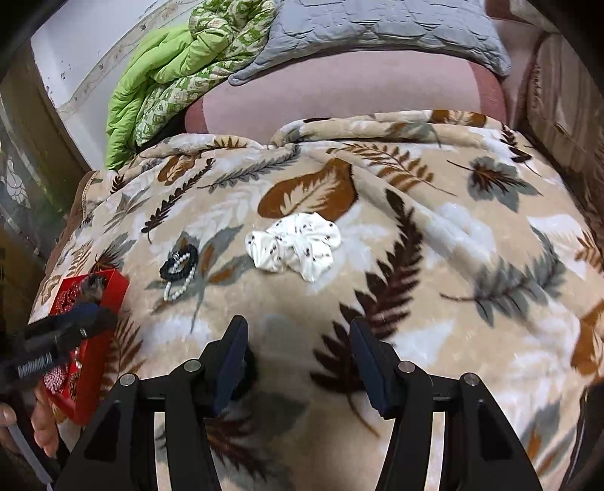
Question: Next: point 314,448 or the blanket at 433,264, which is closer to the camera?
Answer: point 314,448

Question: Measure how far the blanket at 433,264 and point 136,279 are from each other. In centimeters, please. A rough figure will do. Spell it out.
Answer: thirty-eight centimetres

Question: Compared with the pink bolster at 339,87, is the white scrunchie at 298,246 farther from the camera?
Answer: no

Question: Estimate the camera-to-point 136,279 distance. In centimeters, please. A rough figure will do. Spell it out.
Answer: twenty-eight centimetres

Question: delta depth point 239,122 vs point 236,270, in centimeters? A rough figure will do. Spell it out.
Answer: nineteen centimetres

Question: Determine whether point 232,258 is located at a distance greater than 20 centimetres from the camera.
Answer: yes

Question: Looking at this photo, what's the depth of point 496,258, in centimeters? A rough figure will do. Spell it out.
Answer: fourteen centimetres

